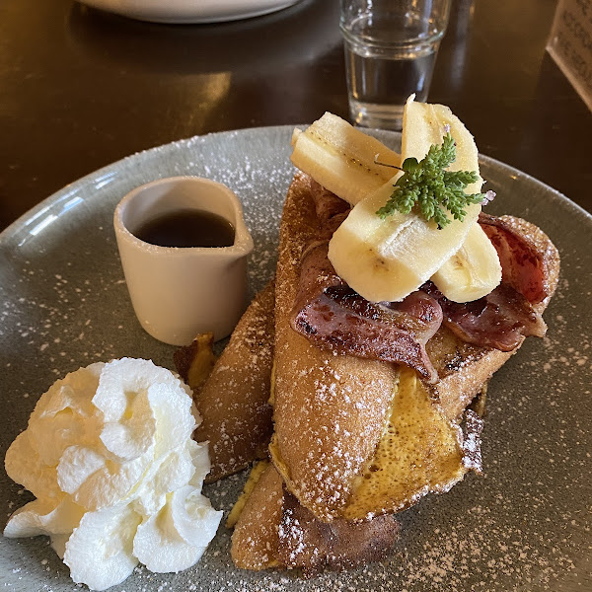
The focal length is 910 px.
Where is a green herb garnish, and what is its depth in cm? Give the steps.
Position in the image: (433, 186)
Endpoints: (376, 212), (474, 171)
Apparent size = √((474 - 376)² + (212 - 171)²) = 106 px
Actual size ≈ 3.5 cm
Depth = focal length · actual size / apparent size = 910 · 3.5 / 106 = 30.0 cm
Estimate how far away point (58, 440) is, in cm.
31.0
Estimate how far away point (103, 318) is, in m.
0.39
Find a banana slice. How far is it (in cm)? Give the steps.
Position in the image: (402, 234)
Endpoints: (366, 299), (453, 115)
Apparent size = √((453 - 366)² + (299 - 115)²) = 204 px
Actual size ≈ 6.7 cm
Depth = focal length · actual size / apparent size = 910 · 6.7 / 204 = 29.9 cm
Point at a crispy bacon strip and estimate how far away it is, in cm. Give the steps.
Position in the image: (357, 314)
Endpoints: (304, 255), (434, 379)
Apparent size = √((434 - 304)² + (379 - 255)²) = 180 px
Actual size ≈ 6.2 cm
Depth = focal length · actual size / apparent size = 910 · 6.2 / 180 = 31.3 cm
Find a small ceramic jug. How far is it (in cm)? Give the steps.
Position in the image: (183, 271)
Endpoints: (167, 179), (194, 336)
Apparent size = √((194 - 167)² + (336 - 179)²) = 159 px
Actual size ≈ 6.5 cm
Depth = focal length · actual size / apparent size = 910 · 6.5 / 159 = 37.2 cm
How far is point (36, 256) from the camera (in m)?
0.40
